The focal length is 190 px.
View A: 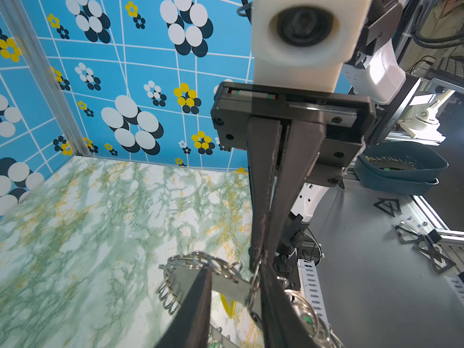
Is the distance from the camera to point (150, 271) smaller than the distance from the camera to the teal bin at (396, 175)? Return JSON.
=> {"value": true}
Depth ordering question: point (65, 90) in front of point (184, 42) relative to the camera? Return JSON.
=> {"value": false}
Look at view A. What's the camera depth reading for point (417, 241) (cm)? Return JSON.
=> {"value_cm": 57}
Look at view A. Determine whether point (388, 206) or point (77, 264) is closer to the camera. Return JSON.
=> {"value": "point (77, 264)"}
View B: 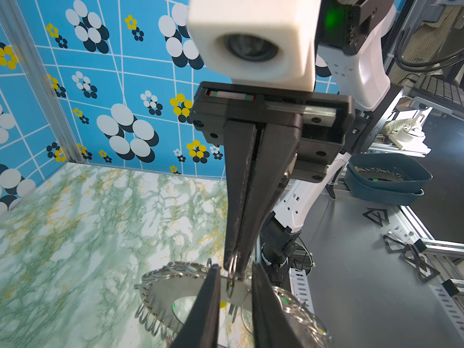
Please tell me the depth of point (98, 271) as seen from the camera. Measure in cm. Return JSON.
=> {"value_cm": 48}
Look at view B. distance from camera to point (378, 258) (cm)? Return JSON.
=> {"value_cm": 57}
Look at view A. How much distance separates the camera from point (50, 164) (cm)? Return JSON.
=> {"value_cm": 68}
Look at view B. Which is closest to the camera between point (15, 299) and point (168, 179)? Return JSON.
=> {"value": "point (15, 299)"}
